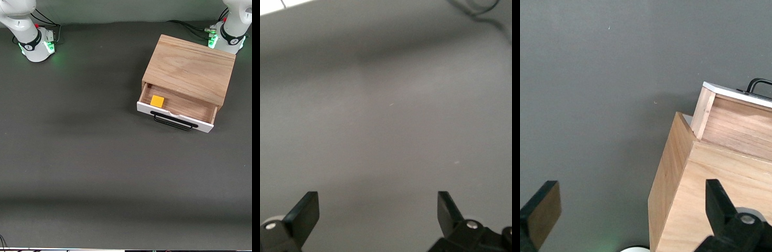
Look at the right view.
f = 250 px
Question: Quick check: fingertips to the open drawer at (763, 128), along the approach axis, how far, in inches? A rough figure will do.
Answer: 13in

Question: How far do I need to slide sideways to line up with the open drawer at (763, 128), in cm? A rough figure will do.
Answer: 23cm to the right

